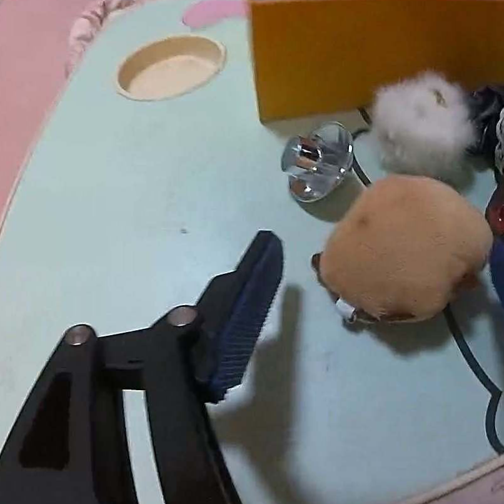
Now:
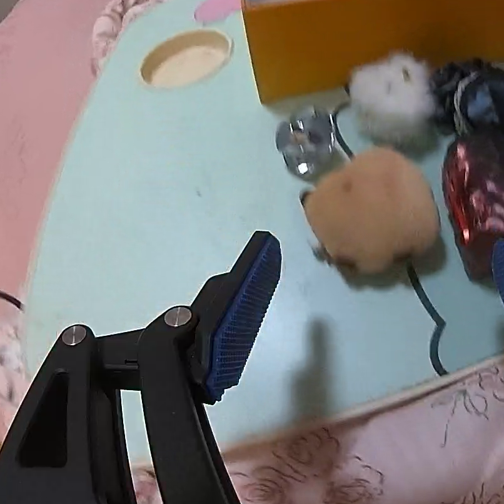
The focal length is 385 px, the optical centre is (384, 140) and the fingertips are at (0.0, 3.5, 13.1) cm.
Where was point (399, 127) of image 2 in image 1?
[435, 157]
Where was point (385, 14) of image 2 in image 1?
[402, 26]
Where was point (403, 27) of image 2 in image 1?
[421, 42]
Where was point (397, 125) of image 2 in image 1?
[433, 154]
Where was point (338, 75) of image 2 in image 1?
[349, 95]
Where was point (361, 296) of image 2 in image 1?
[398, 361]
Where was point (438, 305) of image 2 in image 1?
[490, 370]
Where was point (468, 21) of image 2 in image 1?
[490, 41]
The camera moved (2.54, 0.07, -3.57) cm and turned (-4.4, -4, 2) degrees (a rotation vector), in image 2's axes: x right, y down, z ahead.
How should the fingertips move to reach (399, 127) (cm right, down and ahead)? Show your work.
In image 1: (435, 157)
Lens distortion: small
Without the rotation = (435, 157) rotated by (4.4, 4, -2) degrees = (463, 125)
Shift in x = 463 - 399 = 64 px
Pixels from centre = 463 - 384 = 79 px
Depth = (focal length · move right - pixels from centre · move ahead) / shift = (385 · 2.54 - 79 · (-3.57)) / 64 = (977.9 - (-282.03)) / 64 = 1259.93 / 64 = 19.7 cm
Right of the camera = (x - centre x) · depth / focal length = (399 - 384) · 19.7 / 385 = 0.8 cm
Down from the camera = (y - centre y) · depth / focal length = (127 - 140) · 19.7 / 385 = -0.7 cm
From the fingertips = (right, down, depth) - fingertips = (0.8, -0.7, 19.7) - (0.0, 3.5, 13.1) = (0.8, -4.2, 6.6) cm
Between the fingers? no
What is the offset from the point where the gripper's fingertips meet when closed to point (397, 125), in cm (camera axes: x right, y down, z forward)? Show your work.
In image 1: (433, 154)
Lens distortion: small
Without the rotation = (433, 154) rotated by (4.4, 4, -2) degrees = (461, 122)
Shift in x = 461 - 397 = 64 px
Pixels from centre = 461 - 384 = 77 px
Depth = (focal length · move right - pixels from centre · move ahead) / shift = (385 · 2.54 - 77 · (-3.57)) / 64 = (977.9 - (-274.89)) / 64 = 1252.79 / 64 = 19.6 cm
Right of the camera = (x - centre x) · depth / focal length = (397 - 384) · 19.6 / 385 = 0.7 cm
Down from the camera = (y - centre y) · depth / focal length = (125 - 140) · 19.6 / 385 = -0.8 cm
From the fingertips = (right, down, depth) - fingertips = (0.7, -0.8, 19.6) - (0.0, 3.5, 13.1) = (0.7, -4.3, 6.5) cm
Between the fingers? no
